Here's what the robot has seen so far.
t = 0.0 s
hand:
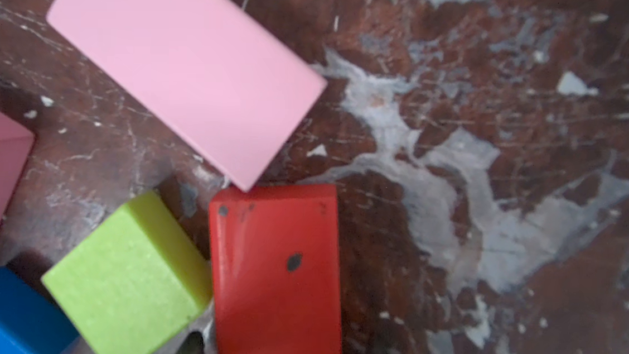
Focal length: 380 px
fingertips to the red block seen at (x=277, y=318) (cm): 1.6
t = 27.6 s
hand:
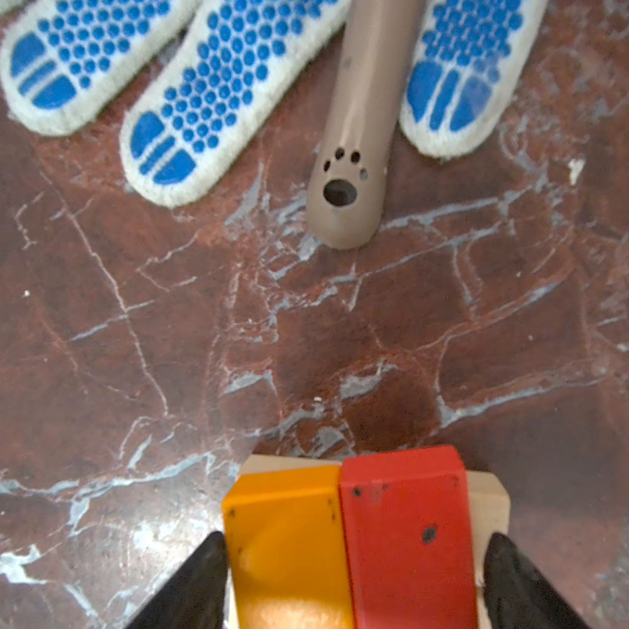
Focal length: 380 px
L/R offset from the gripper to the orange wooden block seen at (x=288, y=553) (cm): left 1.4
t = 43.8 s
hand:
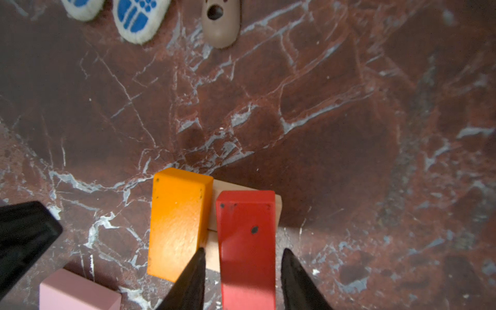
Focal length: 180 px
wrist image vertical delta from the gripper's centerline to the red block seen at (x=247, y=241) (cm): up 1.4
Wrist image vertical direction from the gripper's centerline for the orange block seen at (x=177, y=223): up
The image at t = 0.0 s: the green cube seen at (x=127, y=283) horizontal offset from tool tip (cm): left 3.5
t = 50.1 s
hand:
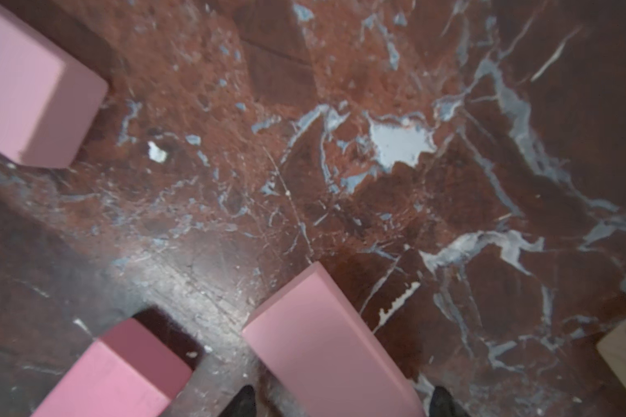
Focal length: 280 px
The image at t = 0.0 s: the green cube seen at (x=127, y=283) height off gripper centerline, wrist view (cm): up 1.8
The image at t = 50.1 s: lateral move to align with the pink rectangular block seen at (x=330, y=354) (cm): left 0.2
